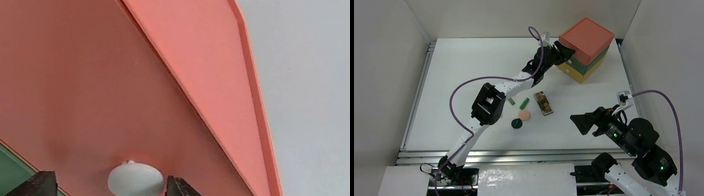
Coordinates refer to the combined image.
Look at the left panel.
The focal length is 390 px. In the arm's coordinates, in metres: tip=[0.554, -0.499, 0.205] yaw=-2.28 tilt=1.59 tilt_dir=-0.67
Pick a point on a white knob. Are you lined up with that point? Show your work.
White knob: pixel (136, 181)
Spot straight below the gripper: (108, 183)
Error right in the picture ≈ 0.004 m
Error up in the picture ≈ 0.000 m
Picture right, in the arm's axes = (cos(yaw), sin(yaw)) = (cos(-2.28), sin(-2.28)) = (-0.651, -0.759)
Picture up, in the arm's axes = (-sin(yaw), cos(yaw)) = (0.759, -0.651)
Move = error right × picture right + error up × picture up = 0.004 × (-0.651, -0.759) + 0.000 × (0.759, -0.651) = (-0.003, -0.003) m
Target = tip + move = (0.554, -0.499) + (-0.003, -0.003) = (0.551, -0.502) m
Distance to move = √((-0.003)² + (-0.003)²) = 0.004 m
Lined up (within 0.02 m)? 0.004 < 0.02, so yes
